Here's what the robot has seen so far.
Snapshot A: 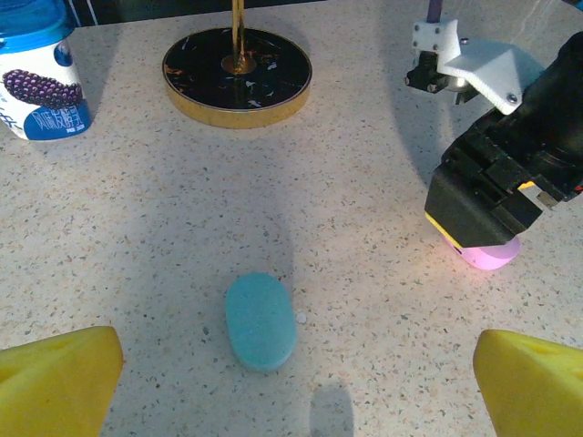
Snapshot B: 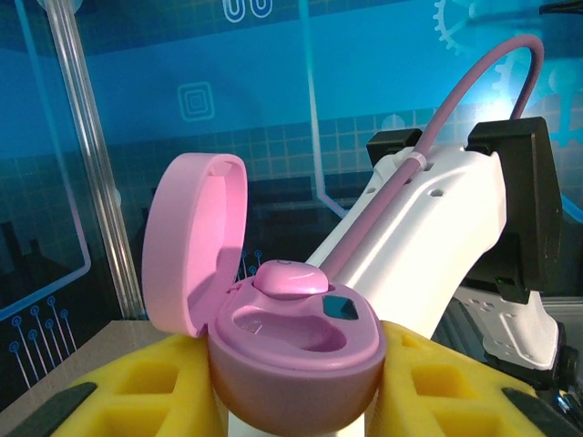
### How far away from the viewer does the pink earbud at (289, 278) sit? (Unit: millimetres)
86 mm

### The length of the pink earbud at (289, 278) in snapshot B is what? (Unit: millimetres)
19 mm

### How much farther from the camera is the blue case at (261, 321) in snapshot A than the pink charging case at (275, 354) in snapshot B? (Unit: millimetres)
149 mm

